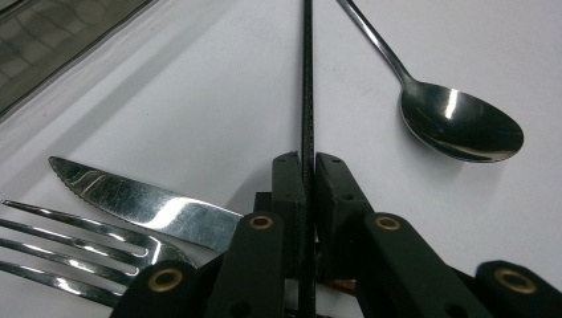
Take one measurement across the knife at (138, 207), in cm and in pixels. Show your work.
Physical size: about 1.5 cm
Edge pixels: (134, 222), (146, 184)
Apparent size = sqrt((146 - 134)^2 + (222 - 184)^2) = 40 px
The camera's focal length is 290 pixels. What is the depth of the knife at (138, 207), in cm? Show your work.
Distance = focal length * physical size / apparent size = 290 * 1.5 / 40 = 10.9 cm
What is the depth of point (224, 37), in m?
0.140
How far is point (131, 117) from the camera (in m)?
0.122
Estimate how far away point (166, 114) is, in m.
0.124
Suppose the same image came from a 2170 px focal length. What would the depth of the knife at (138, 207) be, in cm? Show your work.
Distance = focal length * physical size / apparent size = 2170 * 1.5 / 40 = 81.4 cm
